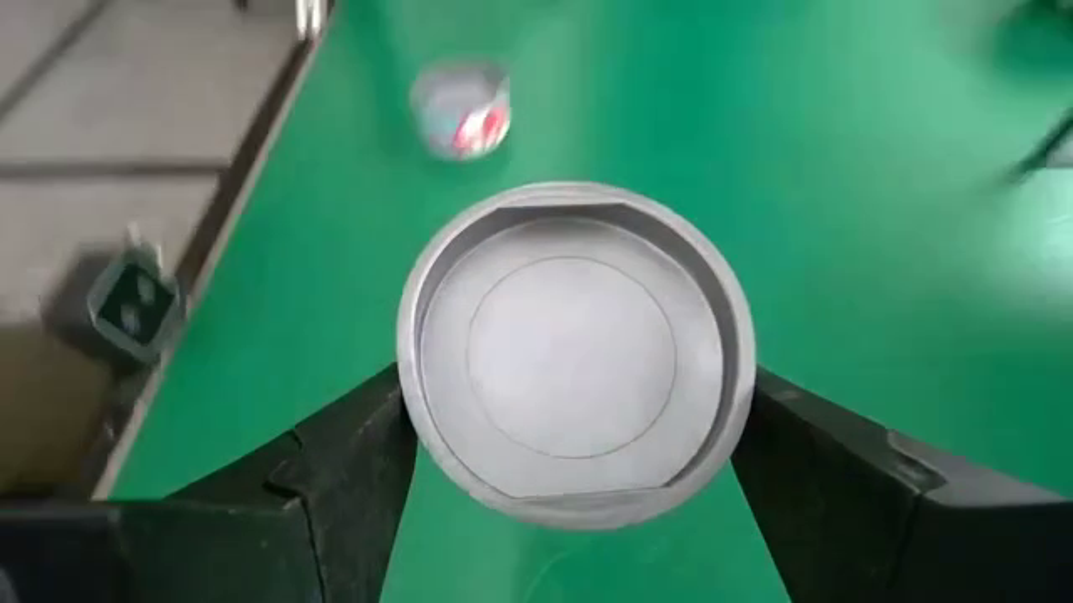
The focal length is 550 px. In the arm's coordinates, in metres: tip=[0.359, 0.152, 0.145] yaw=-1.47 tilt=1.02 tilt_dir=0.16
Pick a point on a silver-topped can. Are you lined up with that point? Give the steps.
Silver-topped can: at (574, 349)
Spot straight below the gripper: (587, 396)
Offset right in the picture ≈ -0.002 m
Offset up in the picture ≈ 0.002 m
Picture right, in the arm's axes = (cos(yaw), sin(yaw)) = (cos(-1.47), sin(-1.47)) = (0.101, -0.995)
Picture up, in the arm's axes = (-sin(yaw), cos(yaw)) = (0.995, 0.101)
Move = offset right × picture right + offset up × picture up = -0.002 × (0.101, -0.995) + 0.002 × (0.995, 0.101) = (0.002, 0.002) m
New position = tip + move = (0.359, 0.152) + (0.002, 0.002) = (0.361, 0.154) m
Length of the move = √(0.002² + 0.002²) = 0.003 m
Lined up (within 0.02 m)? 0.003 < 0.02, so yes
